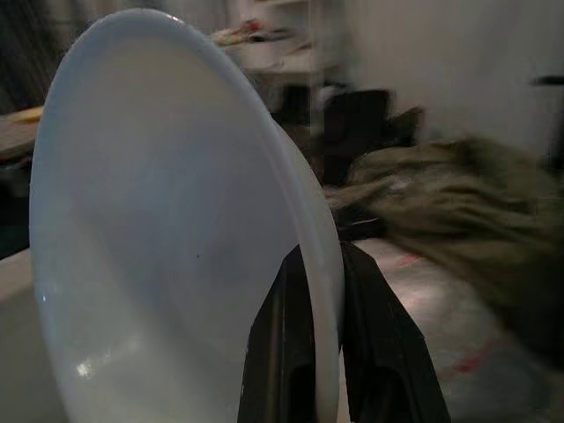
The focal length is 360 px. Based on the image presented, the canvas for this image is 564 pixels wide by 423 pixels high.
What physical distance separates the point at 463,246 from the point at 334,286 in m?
0.907

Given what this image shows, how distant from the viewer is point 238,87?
2.73 inches

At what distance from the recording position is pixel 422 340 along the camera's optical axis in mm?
68

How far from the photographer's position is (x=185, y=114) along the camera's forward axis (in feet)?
0.409

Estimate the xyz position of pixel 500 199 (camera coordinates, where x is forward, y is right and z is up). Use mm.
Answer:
(874, 533, 15)

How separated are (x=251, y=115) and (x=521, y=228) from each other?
0.903 meters

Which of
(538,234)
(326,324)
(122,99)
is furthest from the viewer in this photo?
(538,234)

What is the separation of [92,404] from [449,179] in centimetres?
102.0

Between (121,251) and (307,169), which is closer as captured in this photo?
(307,169)

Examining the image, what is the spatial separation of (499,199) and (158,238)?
3.034ft

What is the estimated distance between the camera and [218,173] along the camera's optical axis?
0.440 feet

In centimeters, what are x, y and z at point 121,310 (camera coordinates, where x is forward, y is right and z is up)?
(16.4, -7.3, -4.8)

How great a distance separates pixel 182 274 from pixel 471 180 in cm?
98.3

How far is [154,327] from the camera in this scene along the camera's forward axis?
0.529 feet

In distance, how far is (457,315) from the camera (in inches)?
32.50

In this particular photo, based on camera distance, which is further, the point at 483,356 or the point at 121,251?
the point at 483,356

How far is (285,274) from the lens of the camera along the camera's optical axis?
0.081m

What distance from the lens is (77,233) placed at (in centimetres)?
16.0

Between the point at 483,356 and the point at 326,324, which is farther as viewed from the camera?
the point at 483,356

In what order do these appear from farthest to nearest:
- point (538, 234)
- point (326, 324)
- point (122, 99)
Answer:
point (538, 234)
point (122, 99)
point (326, 324)

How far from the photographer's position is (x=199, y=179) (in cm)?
14.1

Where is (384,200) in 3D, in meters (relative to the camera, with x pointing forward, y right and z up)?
(1.006, 0.286, 0.015)

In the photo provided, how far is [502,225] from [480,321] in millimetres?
231
